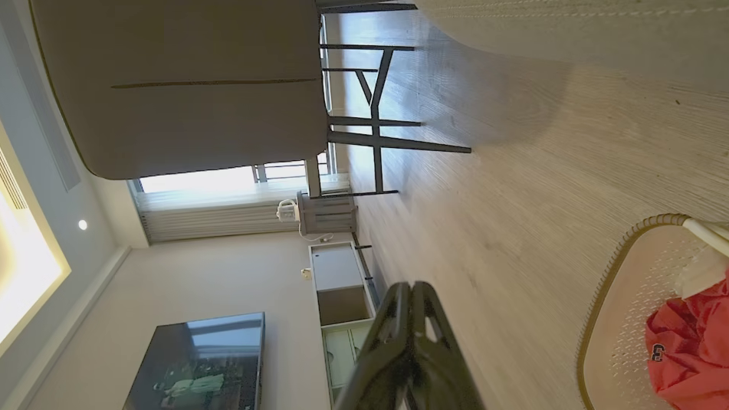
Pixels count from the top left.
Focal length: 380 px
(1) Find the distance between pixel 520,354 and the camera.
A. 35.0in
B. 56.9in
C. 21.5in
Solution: A.
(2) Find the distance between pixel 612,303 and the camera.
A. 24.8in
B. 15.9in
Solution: B.
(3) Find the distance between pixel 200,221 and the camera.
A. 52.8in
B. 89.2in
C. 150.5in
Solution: C.
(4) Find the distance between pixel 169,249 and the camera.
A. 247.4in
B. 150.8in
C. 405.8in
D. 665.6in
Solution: B.
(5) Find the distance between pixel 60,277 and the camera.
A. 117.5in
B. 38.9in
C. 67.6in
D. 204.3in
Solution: A.
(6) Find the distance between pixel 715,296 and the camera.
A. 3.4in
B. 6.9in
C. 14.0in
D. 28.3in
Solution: C.
